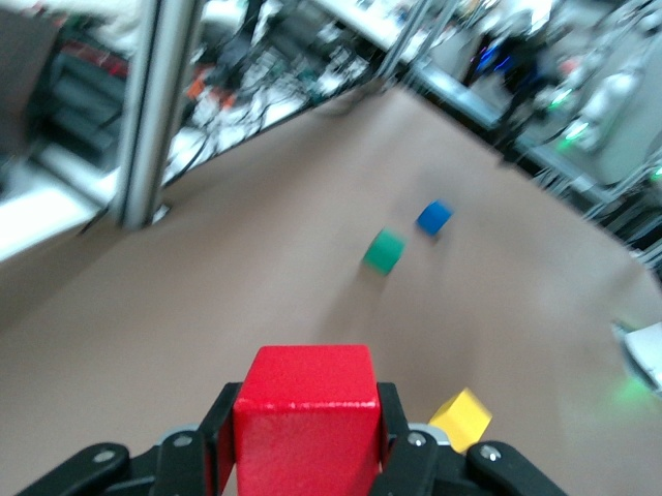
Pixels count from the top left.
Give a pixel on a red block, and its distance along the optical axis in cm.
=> x=305, y=415, 12.5 centimetres
